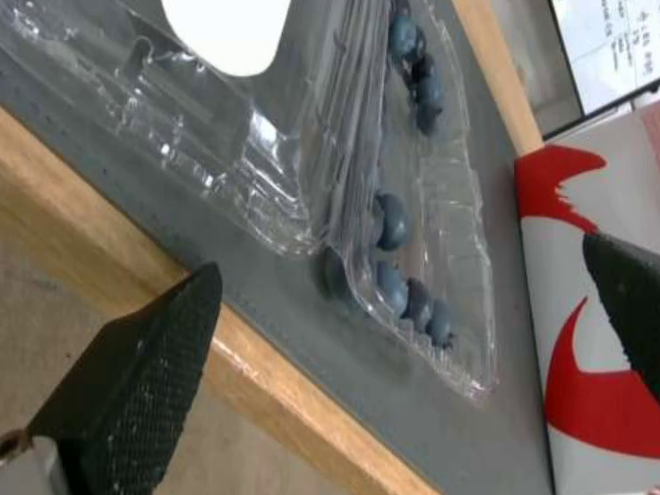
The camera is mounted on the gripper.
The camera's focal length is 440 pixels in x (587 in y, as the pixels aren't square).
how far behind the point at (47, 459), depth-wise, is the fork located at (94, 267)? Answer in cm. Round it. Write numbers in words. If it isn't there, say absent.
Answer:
absent
Point to the lid. If it isn't there, say absent.
Answer:
(158, 77)
